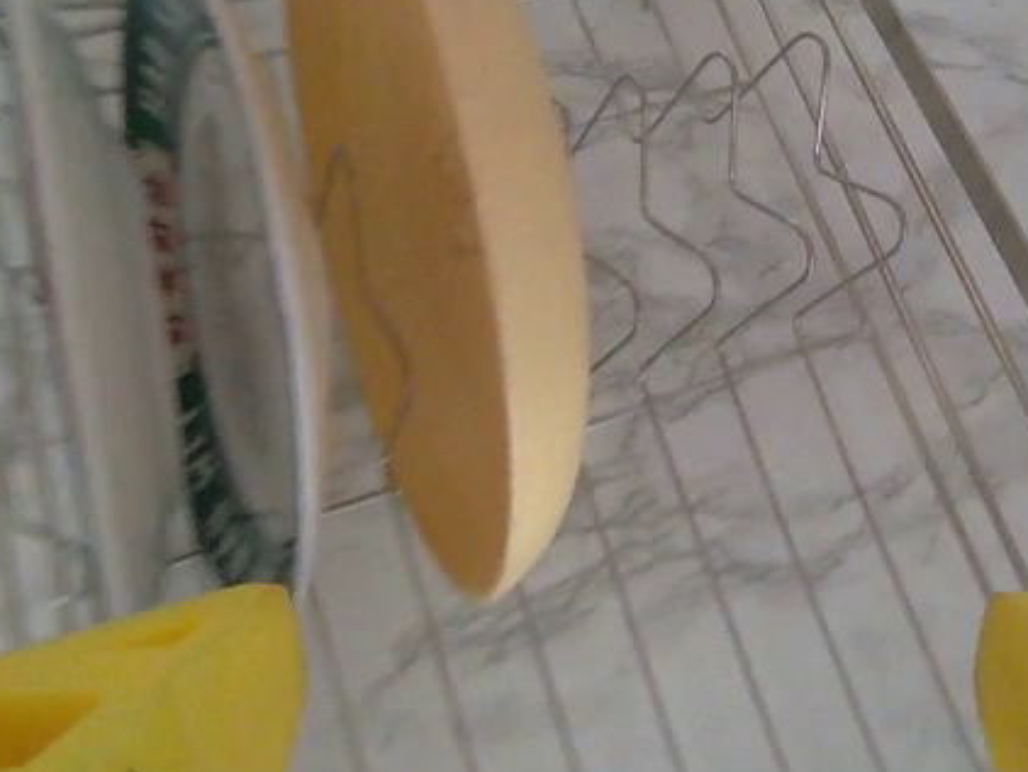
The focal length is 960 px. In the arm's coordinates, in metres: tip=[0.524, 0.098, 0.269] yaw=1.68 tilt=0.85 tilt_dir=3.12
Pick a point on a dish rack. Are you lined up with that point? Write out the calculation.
Dish rack: at (792, 461)
Where the gripper would land if lowered vertically: (536, 669)
Error right in the picture ≈ 0.092 m
Error up in the picture ≈ 0.072 m
Picture right, in the arm's axes = (cos(yaw), sin(yaw)) = (cos(1.68), sin(1.68)) = (-0.109, 0.994)
Picture up, in the arm's axes = (-sin(yaw), cos(yaw)) = (-0.994, -0.109)
Move = error right × picture right + error up × picture up = 0.092 × (-0.109, 0.994) + 0.072 × (-0.994, -0.109) = (-0.082, 0.084) m
New position = tip + move = (0.524, 0.098) + (-0.082, 0.084) = (0.442, 0.182) m
Distance to move = √((-0.082)² + 0.084²) = 0.117 m
Lined up (within 0.02 m)? 0.117 ≥ 0.02, so no
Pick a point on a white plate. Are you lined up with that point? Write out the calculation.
White plate: at (198, 84)
Where the gripper would land if lowered vertically: (536, 669)
Error right in the picture ≈ -0.101 m
Error up in the picture ≈ 0.143 m
Picture right, in the arm's axes = (cos(yaw), sin(yaw)) = (cos(1.68), sin(1.68)) = (-0.109, 0.994)
Picture up, in the arm's axes = (-sin(yaw), cos(yaw)) = (-0.994, -0.109)
Move = error right × picture right + error up × picture up = -0.101 × (-0.109, 0.994) + 0.143 × (-0.994, -0.109) = (-0.131, -0.116) m
New position = tip + move = (0.524, 0.098) + (-0.131, -0.116) = (0.393, -0.018) m
Distance to move = √((-0.131)² + (-0.116)²) = 0.175 m
Lined up (within 0.02 m)? 0.175 ≥ 0.02, so no
